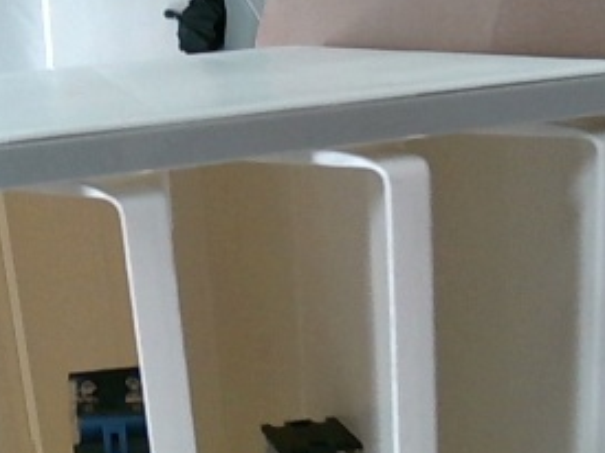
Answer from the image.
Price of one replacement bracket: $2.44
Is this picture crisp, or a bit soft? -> A bit soft and blurry.
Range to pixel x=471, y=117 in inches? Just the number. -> 8.7
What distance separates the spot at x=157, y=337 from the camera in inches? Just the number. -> 8.5
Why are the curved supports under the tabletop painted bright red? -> They're white, not red.
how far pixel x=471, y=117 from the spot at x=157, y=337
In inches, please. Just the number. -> 3.8
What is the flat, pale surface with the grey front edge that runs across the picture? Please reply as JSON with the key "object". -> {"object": "tabletop or shelf top"}
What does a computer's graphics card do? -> It processes and renders the images that are shown on the screen.
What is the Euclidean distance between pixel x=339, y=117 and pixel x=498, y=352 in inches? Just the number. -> 6.1
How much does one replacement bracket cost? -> $2.44
